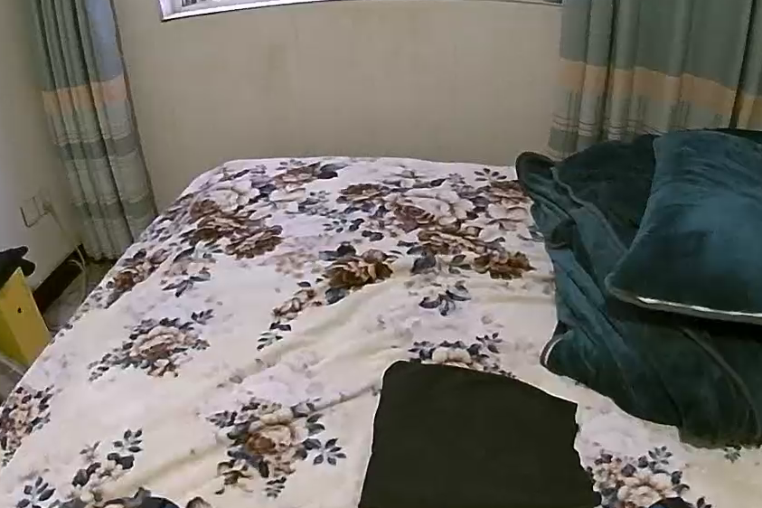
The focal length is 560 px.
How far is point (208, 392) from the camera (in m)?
0.899
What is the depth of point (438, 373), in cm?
91.9
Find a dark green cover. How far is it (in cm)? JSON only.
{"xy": [724, 382], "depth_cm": 74.9}
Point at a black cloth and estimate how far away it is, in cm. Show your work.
Location: (463, 444)
Edges: (373, 434), (576, 453)
Apparent size = √((576 − 373)² + (453 − 434)²) = 204 px
Actual size ≈ 30.7 cm
Distance from the camera = focal length × actual size / apparent size = 560 × 30.7 / 204 = 84.3 cm
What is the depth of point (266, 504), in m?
0.735
